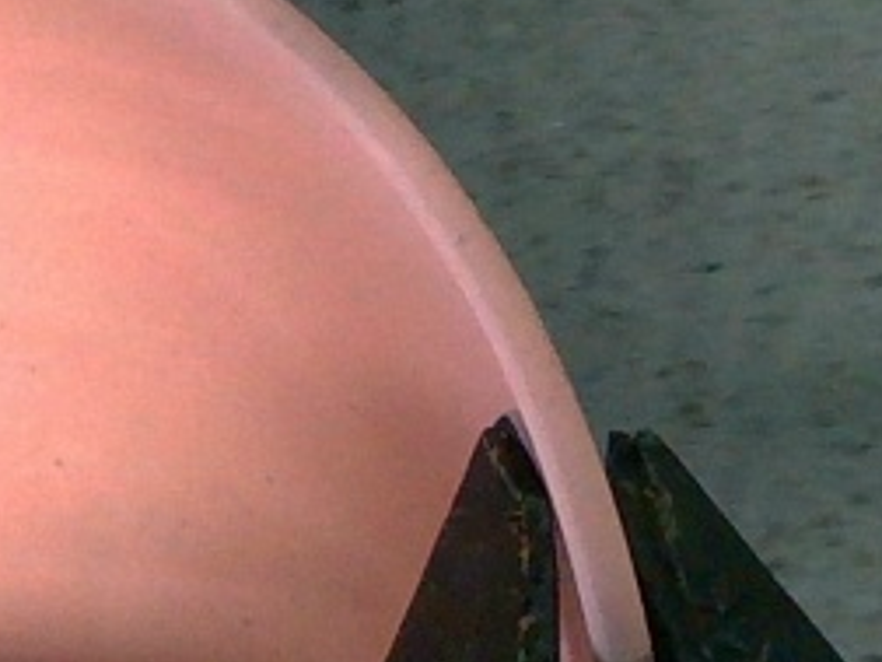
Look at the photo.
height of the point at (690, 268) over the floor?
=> 0.000 m
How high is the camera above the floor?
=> 0.222 m
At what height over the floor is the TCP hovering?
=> 0.122 m
